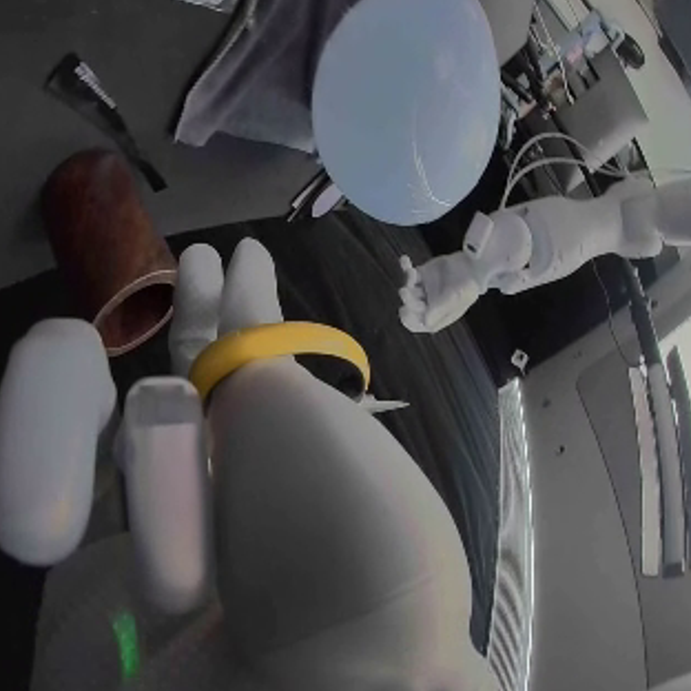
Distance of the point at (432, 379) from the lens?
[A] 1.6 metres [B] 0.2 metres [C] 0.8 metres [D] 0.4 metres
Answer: [A]
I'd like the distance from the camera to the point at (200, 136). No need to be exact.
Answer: 0.2 metres.
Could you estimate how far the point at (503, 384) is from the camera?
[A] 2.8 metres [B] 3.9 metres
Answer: [A]
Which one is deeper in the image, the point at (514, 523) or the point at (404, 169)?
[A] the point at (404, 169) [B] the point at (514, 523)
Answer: [B]
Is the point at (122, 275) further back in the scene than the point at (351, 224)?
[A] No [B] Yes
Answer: [A]
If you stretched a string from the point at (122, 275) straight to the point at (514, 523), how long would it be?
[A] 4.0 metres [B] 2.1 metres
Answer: [B]
